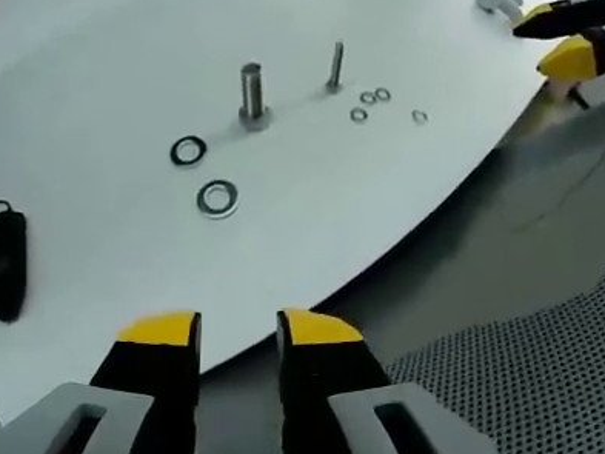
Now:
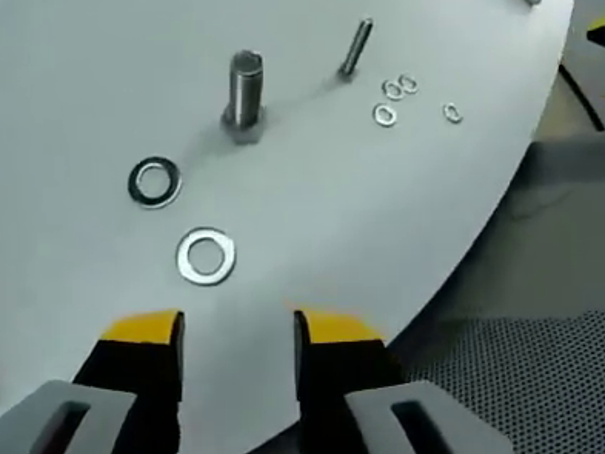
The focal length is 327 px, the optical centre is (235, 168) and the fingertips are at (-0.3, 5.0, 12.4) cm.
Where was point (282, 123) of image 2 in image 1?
[283, 119]
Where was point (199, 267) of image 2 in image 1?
[214, 206]
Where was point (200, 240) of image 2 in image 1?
[216, 188]
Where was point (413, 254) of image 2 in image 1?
[377, 212]
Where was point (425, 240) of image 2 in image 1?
[388, 203]
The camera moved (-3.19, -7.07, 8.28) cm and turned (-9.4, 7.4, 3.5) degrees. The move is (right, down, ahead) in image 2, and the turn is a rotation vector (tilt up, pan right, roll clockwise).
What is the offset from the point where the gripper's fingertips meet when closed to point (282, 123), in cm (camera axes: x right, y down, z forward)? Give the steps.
Match in image 1: (283, 119)
Lens distortion: small
Corrected for the turn = (283, 119) rotated by (9.4, -7.4, -3.5) degrees = (237, 61)
Disparity in y = 61 − 123 = -62 px
Pixels from centre = 61 − 168 = -107 px
Depth = (focal length × move down − pixels from centre × move ahead) / disparity = (327 × (-7.07) − (-107) × 8.28) / (-62) = (-2311.89 − (-885.96)) / (-62) = -1425.93 / (-62) = 23.0 cm
Right of the camera = (x − centre x) × depth / focal length = (282 − 235) × 23.0 / 327 = 3.3 cm
Down from the camera = (y − centre y) × depth / focal length = (123 − 168) × 23.0 / 327 = -3.2 cm
From the fingertips = (right, down, depth) − fingertips = (3.3, -3.2, 23.0) − (-0.3, 5.0, 12.4) = (3.6, -8.2, 10.6) cm
Would closing now pinch that exact spot? no
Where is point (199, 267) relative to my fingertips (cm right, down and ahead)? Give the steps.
Match in image 1: (214, 206)
Lens distortion: small
Corrected for the turn = (214, 206) rotated by (9.4, -7.4, -3.5) degrees = (172, 155)
Disparity in y = 155 − 267 = -112 px
Pixels from centre = 155 − 168 = -13 px
Depth = (focal length × move down − pixels from centre × move ahead) / disparity = (327 × (-7.07) − (-13) × 8.28) / (-112) = (-2311.89 − (-107.64)) / (-112) = -2204.25 / (-112) = 19.7 cm
Right of the camera ≈ -2.2 cm
Down from the camera ≈ 6.2 cm
From the fingertips = (right, down, depth) − fingertips = (-2.2, 6.2, 19.7) − (-0.3, 5.0, 12.4) = (-1.9, 1.2, 7.3) cm
Would closing now pinch that exact spot? no
